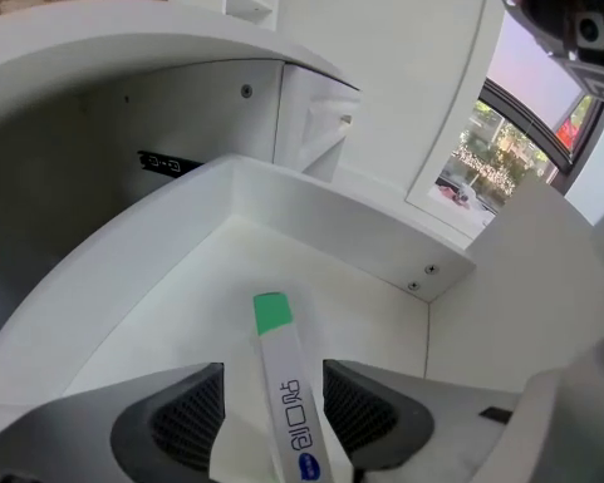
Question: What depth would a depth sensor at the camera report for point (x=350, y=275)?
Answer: 199 mm

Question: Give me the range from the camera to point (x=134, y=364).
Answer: 92 mm

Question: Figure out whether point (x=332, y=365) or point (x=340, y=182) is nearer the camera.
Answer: point (x=332, y=365)

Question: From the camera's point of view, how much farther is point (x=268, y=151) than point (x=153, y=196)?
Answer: 87 mm

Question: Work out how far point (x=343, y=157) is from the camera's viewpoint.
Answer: 943 mm

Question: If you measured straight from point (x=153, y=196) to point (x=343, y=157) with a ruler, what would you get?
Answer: 969 mm

